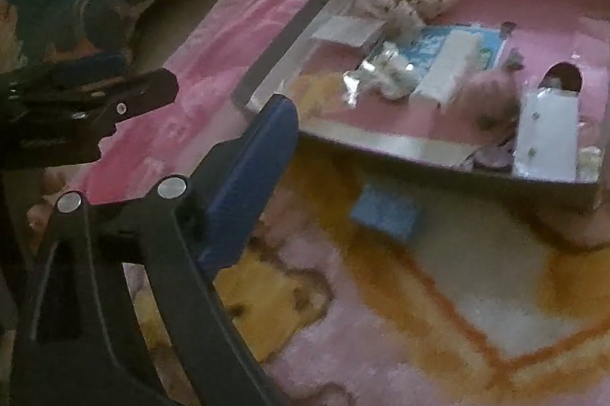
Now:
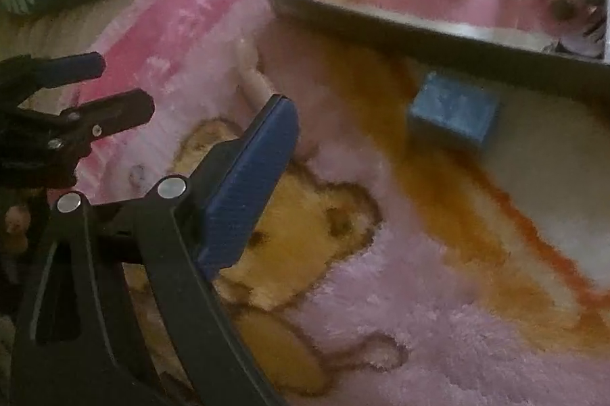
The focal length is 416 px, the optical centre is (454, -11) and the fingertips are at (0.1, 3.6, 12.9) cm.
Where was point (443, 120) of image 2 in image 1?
[375, 223]
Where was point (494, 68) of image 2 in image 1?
[421, 178]
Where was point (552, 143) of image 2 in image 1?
[471, 238]
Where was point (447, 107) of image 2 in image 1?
[379, 212]
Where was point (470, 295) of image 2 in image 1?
[402, 357]
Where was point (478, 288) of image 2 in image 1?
[409, 352]
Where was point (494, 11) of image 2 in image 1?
[427, 124]
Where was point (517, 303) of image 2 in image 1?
[438, 365]
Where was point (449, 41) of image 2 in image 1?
[383, 158]
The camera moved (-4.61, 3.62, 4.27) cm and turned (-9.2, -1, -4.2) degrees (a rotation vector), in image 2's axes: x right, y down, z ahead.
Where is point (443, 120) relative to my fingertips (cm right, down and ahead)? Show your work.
Same point in image 1: (375, 223)
Lens distortion: too large to triangulate
Depth by eye ≈ 19.4 cm
Right of the camera ≈ -0.5 cm
Down from the camera ≈ 6.3 cm
From the fingertips = (right, down, depth) - fingertips = (-0.5, 6.3, 19.4) - (0.1, 3.6, 12.9) = (-0.6, 2.7, 6.5) cm
Between the fingers? no
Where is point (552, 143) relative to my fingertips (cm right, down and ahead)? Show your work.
Same point in image 1: (471, 238)
Lens distortion: too large to triangulate
Depth by eye ≈ 20.0 cm
Right of the camera ≈ 5.1 cm
Down from the camera ≈ 7.9 cm
From the fingertips = (right, down, depth) - fingertips = (5.1, 7.9, 20.0) - (0.1, 3.6, 12.9) = (5.0, 4.3, 7.1) cm
Between the fingers? no
